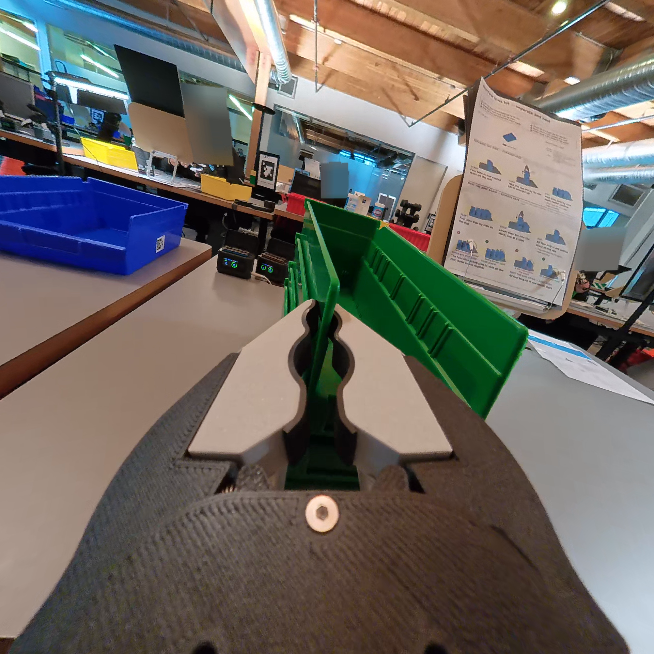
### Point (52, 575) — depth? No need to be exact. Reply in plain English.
Point (52, 575) is at a depth of 15 centimetres.

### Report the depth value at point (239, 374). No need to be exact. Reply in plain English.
Point (239, 374) sits 9 centimetres from the camera.

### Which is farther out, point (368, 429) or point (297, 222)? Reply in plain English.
Out of point (368, 429) and point (297, 222), the one further from the camera is point (297, 222).

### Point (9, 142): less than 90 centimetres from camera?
No.

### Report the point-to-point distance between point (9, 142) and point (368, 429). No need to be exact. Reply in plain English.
The distance from point (9, 142) to point (368, 429) is 256 centimetres.

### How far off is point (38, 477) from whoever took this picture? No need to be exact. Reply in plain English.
Along the camera's viewing axis, point (38, 477) is 19 centimetres out.

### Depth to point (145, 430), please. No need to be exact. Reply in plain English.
Along the camera's viewing axis, point (145, 430) is 24 centimetres out.

